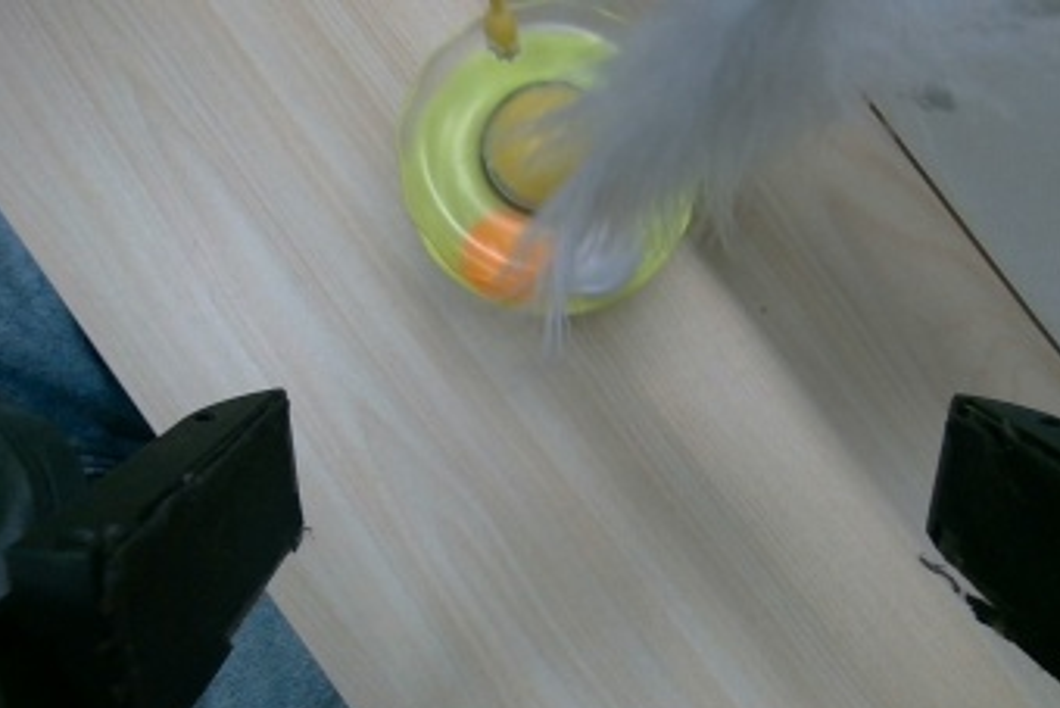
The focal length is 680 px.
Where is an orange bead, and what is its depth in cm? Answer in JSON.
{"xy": [503, 266], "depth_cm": 18.8}
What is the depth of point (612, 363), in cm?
23.6
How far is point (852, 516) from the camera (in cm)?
23.2
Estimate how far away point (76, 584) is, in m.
0.06
